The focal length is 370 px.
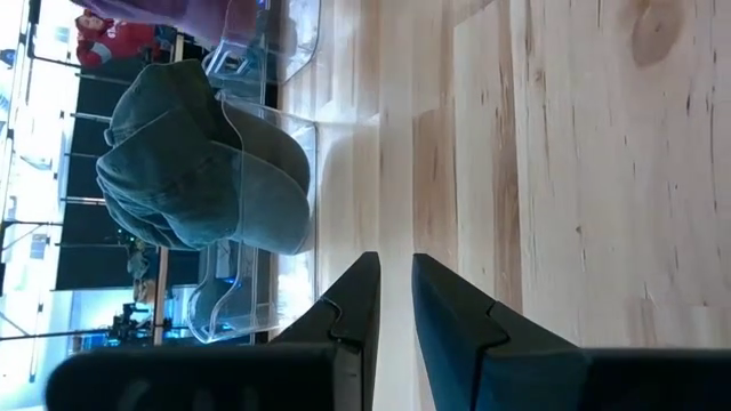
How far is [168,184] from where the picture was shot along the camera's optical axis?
0.324 m

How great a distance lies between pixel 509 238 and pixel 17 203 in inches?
175.90

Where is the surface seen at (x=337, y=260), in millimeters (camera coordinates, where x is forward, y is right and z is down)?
(360, -30, 50)

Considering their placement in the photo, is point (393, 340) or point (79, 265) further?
point (79, 265)

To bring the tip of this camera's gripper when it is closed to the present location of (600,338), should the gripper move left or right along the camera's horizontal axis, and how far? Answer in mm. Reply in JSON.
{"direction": "right", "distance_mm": 86}

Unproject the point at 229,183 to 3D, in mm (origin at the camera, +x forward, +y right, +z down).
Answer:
(366, -138, -26)

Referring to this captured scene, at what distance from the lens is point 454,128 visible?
0.774 ft

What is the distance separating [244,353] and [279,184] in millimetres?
373

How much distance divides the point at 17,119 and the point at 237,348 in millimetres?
4571

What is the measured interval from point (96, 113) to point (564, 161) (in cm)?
447.3

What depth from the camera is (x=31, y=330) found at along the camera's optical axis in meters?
3.275

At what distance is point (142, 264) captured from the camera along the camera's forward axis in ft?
8.946

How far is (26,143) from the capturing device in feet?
10.882

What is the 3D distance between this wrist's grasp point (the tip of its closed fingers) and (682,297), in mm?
105

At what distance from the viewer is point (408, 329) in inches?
10.21

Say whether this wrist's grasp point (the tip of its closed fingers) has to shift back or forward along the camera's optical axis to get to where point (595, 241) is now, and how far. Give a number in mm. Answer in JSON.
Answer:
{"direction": "forward", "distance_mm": 48}

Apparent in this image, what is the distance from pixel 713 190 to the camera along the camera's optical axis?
126 millimetres

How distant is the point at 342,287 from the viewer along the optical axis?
8.1 cm

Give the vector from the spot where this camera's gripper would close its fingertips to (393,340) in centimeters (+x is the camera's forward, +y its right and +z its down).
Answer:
(16.4, 0.8, 7.9)

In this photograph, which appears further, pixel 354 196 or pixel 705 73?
pixel 354 196

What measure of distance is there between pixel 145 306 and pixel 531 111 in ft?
10.653

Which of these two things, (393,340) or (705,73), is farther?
(393,340)

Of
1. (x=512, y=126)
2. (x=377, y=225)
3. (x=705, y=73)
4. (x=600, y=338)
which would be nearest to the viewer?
(x=705, y=73)

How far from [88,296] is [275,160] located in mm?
3992

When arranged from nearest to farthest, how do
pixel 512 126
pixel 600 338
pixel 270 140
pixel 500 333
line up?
1. pixel 500 333
2. pixel 600 338
3. pixel 512 126
4. pixel 270 140

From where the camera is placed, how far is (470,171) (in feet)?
0.728

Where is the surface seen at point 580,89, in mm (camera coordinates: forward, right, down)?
(167, 97, -55)
